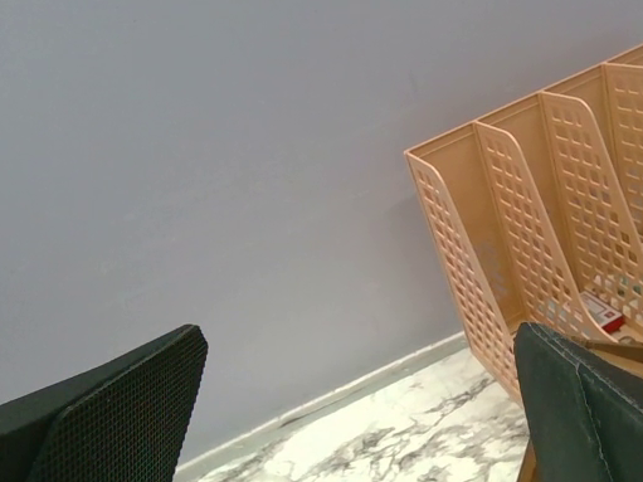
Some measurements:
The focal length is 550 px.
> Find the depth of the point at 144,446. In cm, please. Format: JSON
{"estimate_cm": 11.4}
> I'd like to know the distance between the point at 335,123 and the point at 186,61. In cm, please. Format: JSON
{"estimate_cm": 15.2}
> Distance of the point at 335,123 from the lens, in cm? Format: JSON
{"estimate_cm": 57.3}
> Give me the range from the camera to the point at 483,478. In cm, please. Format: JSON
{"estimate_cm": 50.2}
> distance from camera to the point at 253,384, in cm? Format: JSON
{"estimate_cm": 67.8}
